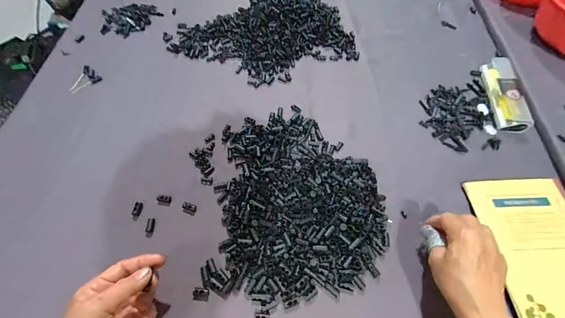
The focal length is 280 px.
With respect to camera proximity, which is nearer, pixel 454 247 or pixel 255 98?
pixel 454 247

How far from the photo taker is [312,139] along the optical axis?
46.3 centimetres

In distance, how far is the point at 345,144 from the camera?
463mm

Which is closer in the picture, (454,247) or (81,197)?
(454,247)

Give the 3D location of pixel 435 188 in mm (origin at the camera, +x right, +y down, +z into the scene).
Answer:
(228, 44, 424)

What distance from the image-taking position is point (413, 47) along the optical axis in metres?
0.613

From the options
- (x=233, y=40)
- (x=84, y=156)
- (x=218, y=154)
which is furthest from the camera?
(x=233, y=40)

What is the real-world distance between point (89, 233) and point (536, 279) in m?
0.697

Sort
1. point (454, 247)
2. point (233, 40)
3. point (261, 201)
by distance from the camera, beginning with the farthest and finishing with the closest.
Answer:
point (233, 40) → point (261, 201) → point (454, 247)

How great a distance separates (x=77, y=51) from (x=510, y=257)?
801mm

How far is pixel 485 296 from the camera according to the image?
0.269 m

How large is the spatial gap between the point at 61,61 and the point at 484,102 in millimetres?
795

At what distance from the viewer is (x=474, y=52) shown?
1.968ft

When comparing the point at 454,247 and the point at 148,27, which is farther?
the point at 148,27

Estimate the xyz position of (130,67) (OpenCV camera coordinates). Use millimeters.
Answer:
(-293, -176, 546)

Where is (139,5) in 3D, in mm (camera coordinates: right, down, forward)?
(-323, -347, 644)

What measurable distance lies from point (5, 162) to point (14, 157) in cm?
1.2

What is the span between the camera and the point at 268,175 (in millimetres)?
413

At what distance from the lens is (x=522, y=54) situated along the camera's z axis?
23.30 inches

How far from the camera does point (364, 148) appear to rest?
460 mm

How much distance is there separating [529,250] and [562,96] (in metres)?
0.344

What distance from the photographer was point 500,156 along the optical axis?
0.464 meters

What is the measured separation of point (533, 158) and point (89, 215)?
77.7cm
